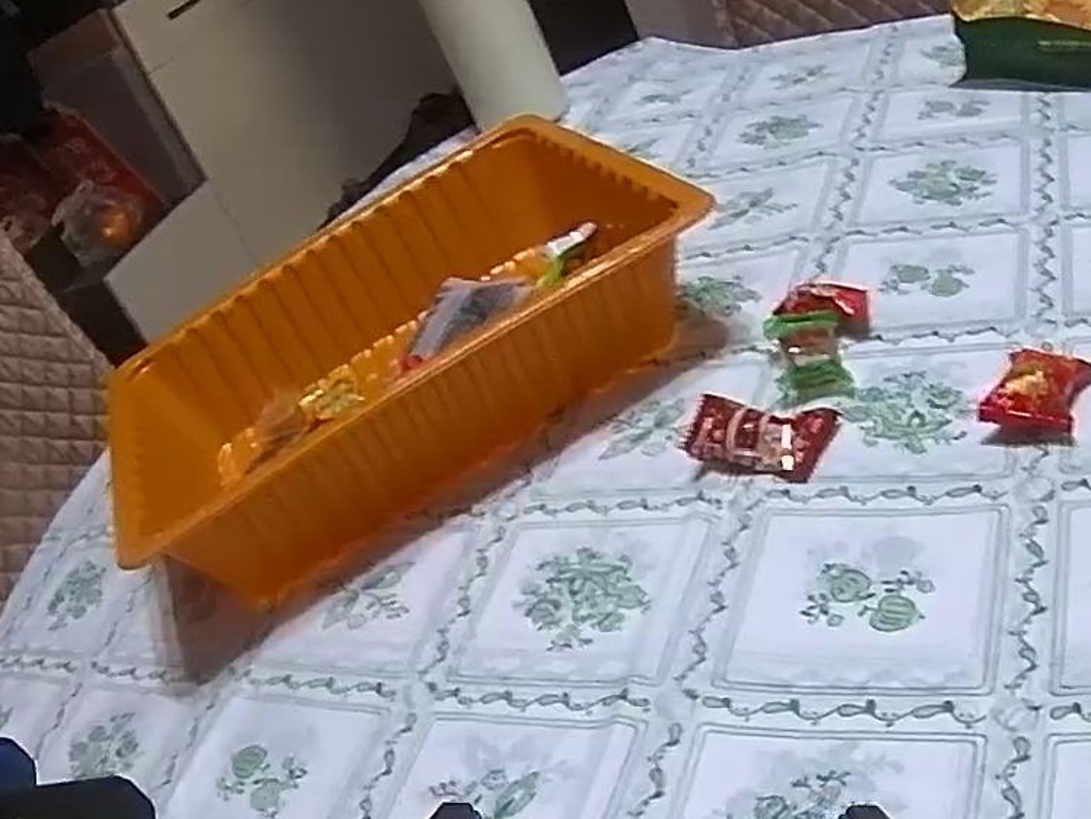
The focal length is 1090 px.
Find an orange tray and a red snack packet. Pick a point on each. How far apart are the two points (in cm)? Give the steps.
Orange tray: at (349, 298), depth ~ 55.3 cm
Red snack packet: at (737, 437), depth ~ 38.8 cm
Gap across the image ~ 21.5 cm
Depth gap = 55.3 - 38.8 = 16.5 cm
Distance = sqrt(gap across the image**2 + depth gap**2) = sqrt(21.5**2 + 16.5**2) = 27.1 cm
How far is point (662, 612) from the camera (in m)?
0.358
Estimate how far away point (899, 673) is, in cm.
31.0
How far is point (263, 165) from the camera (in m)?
2.431
